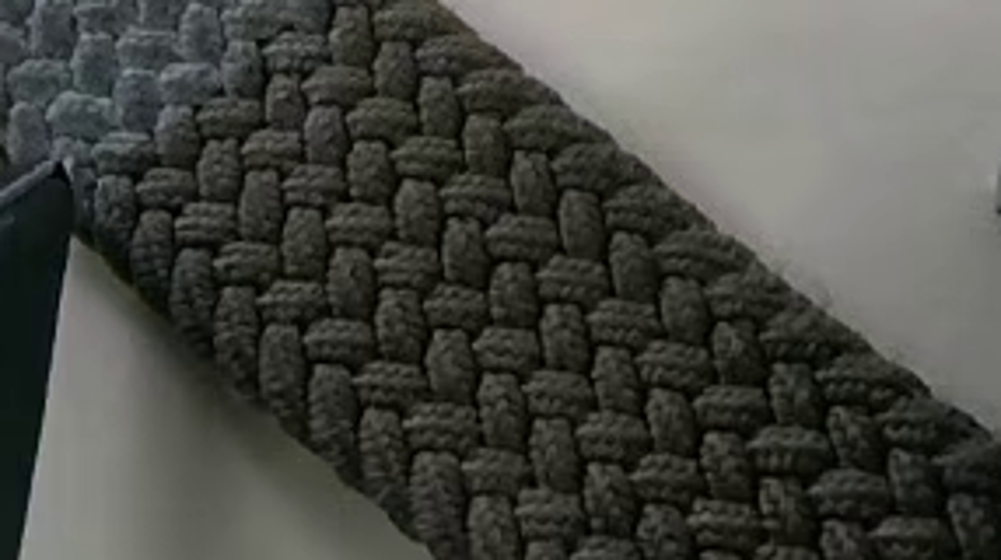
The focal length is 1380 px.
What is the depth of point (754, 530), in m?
0.084
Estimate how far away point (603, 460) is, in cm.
8.6
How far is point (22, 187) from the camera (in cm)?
9.0
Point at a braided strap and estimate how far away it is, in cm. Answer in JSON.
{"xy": [729, 512], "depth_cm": 8.4}
